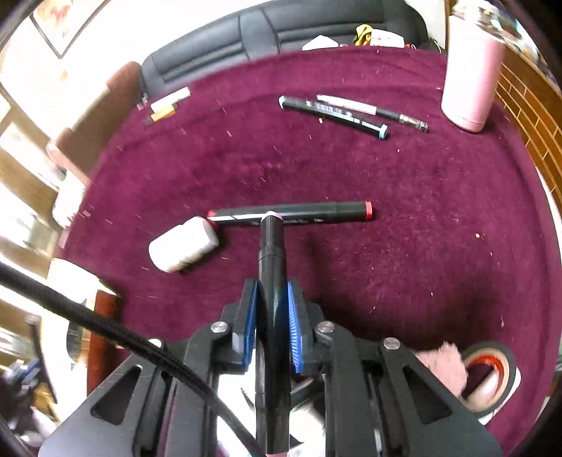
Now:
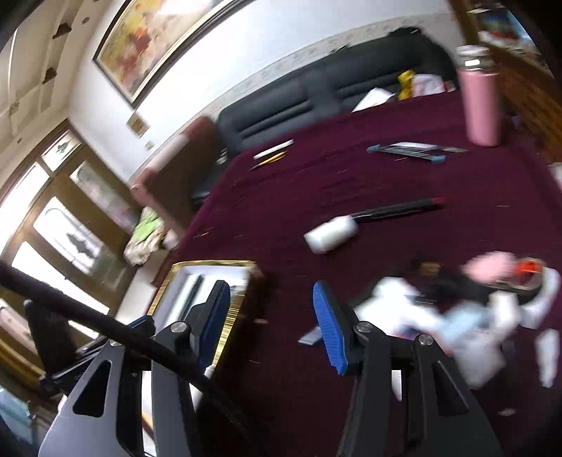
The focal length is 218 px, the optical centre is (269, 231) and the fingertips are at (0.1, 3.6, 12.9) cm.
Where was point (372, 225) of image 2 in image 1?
[251, 232]
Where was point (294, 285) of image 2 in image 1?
[140, 309]
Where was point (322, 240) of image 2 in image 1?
[165, 258]
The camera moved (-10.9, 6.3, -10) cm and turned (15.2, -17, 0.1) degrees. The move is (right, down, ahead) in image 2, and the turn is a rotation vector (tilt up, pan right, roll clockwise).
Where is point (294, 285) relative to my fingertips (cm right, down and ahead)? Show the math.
Match in image 1: (140, 309)
Lens distortion: too large to triangulate
Estimated depth ~ 29.9 cm
Right of the camera ~ 3.5 cm
Down from the camera ~ 7.6 cm
Offset = (right, down, depth) - fingertips = (3.5, 7.6, 29.9) - (0.1, 3.6, 12.9) = (3.4, 4.0, 17.0) cm
Would closing now pinch that exact spot? no
